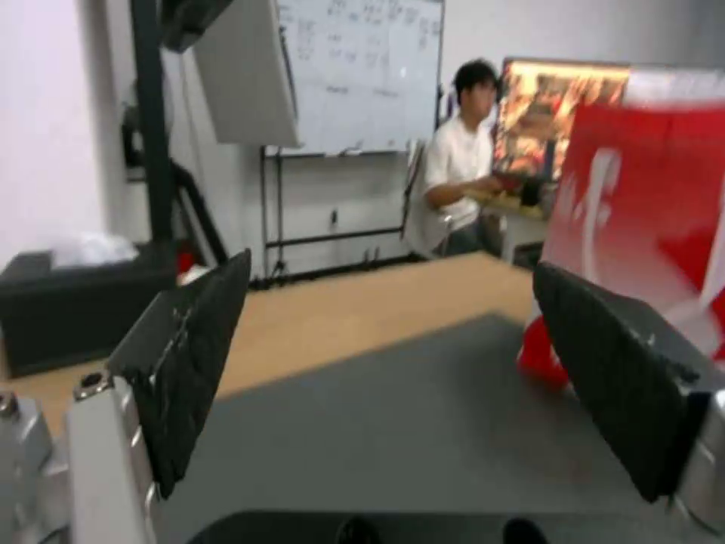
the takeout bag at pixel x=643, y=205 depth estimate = 0.392m
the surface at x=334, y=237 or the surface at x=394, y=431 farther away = The surface at x=334, y=237
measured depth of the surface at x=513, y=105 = 1.505m
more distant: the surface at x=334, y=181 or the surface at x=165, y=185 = The surface at x=334, y=181
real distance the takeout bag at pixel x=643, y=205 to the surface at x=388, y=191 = 3.038m
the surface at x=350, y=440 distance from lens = 0.419m
